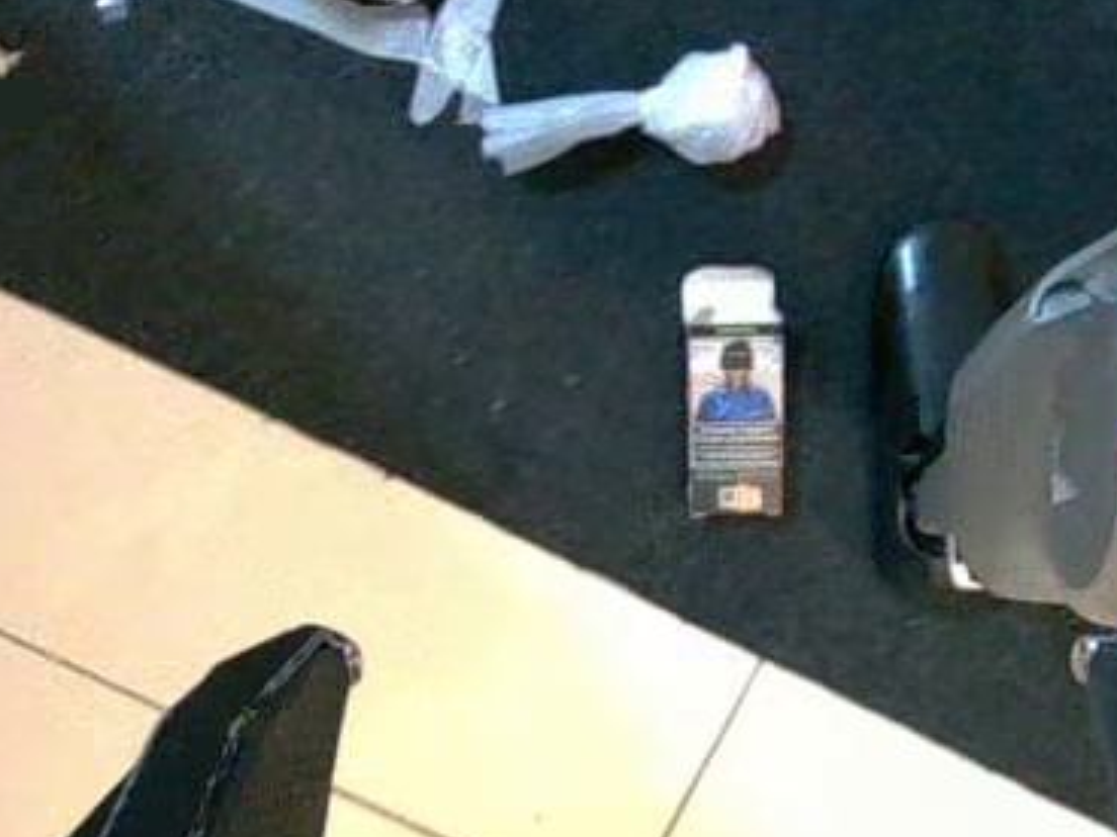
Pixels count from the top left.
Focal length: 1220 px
Prompt: Tell me how far into the scene the small printed box at <733, 319> sits, measured from the camera.
(1) 10.8 inches (2) 23.5 inches
Response: (2)

Prompt: Is the width of the small printed box at <733, 319> above 0.8 inches?
(1) No (2) Yes
Response: (2)

